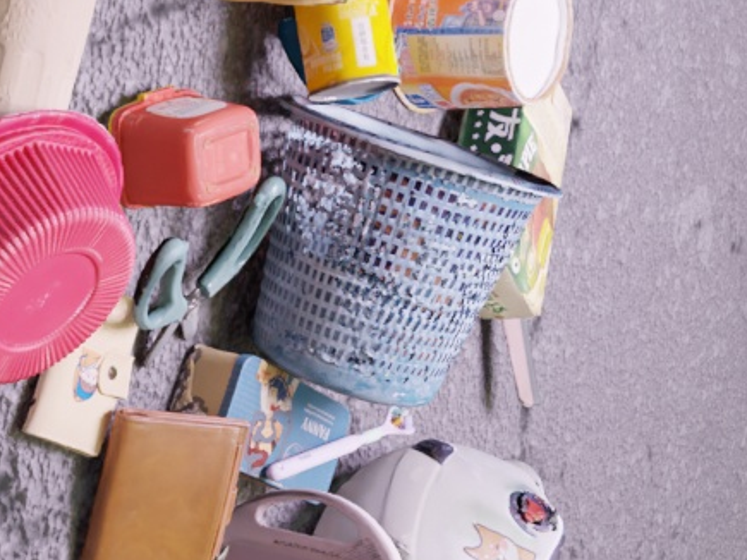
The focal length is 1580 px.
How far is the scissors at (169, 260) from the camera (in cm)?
110.6
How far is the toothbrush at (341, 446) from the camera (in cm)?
125.9
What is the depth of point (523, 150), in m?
1.399
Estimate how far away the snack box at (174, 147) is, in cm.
109.3
